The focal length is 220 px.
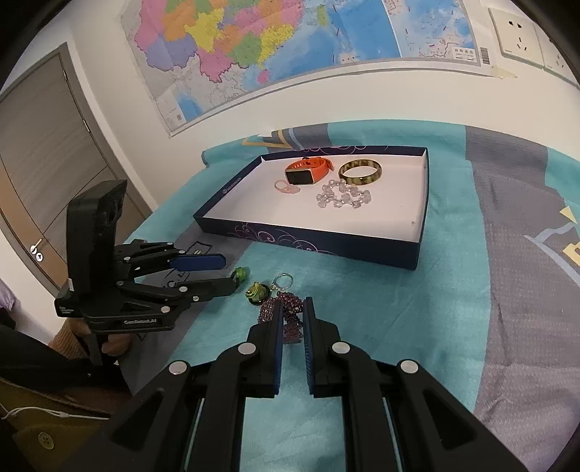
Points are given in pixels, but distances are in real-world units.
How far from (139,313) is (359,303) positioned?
166mm

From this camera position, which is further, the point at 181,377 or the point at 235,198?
the point at 235,198

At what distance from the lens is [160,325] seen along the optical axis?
0.452ft

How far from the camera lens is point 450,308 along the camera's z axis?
0.425ft

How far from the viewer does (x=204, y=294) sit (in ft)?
0.579

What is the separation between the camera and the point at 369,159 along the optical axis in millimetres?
293

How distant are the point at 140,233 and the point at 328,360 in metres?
0.529

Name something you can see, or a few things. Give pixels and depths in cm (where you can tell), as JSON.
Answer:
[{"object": "purple necklace", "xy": [290, 307]}, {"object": "green ring", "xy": [240, 272]}, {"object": "watch", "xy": [306, 172], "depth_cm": 29.7}, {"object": "box", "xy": [326, 247], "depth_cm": 20.3}]

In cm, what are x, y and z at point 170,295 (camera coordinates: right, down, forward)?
(-9.5, 3.5, 15.5)

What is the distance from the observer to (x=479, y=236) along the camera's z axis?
6.14 inches

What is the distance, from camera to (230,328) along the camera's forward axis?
0.189m

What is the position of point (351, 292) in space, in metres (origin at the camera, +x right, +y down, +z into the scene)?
(0.049, 0.034, 0.174)

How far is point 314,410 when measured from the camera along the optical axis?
0.389 ft

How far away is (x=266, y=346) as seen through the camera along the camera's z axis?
8.4cm

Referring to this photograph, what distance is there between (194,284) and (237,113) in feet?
1.555

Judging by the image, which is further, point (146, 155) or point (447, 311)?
point (146, 155)

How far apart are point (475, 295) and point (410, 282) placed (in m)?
0.058

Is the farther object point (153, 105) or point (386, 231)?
point (153, 105)
